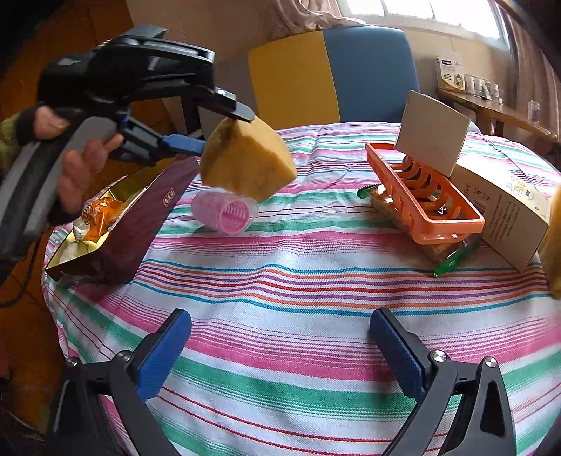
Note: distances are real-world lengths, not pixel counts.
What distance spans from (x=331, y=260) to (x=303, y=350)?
0.065 metres

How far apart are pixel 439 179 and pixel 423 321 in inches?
4.06

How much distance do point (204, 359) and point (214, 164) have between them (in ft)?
0.449

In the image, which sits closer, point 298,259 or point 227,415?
point 227,415

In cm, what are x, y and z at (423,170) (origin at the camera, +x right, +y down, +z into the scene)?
(12.3, -6.5, 14.7)

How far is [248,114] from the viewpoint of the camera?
141mm

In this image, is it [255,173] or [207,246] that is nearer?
[255,173]

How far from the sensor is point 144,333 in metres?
0.134

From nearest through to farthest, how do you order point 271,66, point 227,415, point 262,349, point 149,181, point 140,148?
point 227,415, point 262,349, point 140,148, point 149,181, point 271,66

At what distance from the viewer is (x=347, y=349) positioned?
0.327 feet

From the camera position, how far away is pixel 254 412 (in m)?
0.084

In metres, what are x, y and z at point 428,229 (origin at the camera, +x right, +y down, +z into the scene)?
(0.076, -0.009, 0.092)

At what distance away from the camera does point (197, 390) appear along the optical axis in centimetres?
9.8

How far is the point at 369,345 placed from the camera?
97mm

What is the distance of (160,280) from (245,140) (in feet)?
0.463

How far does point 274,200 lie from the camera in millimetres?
223

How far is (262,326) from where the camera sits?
12.2 cm

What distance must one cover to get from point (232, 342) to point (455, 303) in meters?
0.137

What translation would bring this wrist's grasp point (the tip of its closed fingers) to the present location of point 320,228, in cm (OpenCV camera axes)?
(3.2, -5.1, 4.4)

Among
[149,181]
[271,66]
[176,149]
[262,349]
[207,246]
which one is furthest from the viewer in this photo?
[271,66]

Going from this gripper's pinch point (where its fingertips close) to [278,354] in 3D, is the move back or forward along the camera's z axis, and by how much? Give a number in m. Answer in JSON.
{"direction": "back", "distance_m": 0.022}

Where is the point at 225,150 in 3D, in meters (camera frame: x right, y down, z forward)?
(-0.040, -0.070, 0.144)

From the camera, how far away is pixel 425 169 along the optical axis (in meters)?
0.142

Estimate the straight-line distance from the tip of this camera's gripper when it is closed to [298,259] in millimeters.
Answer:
39

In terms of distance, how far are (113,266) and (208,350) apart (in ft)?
0.467

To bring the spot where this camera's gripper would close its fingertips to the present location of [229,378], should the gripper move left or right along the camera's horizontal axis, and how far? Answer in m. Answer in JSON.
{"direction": "left", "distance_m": 0.029}
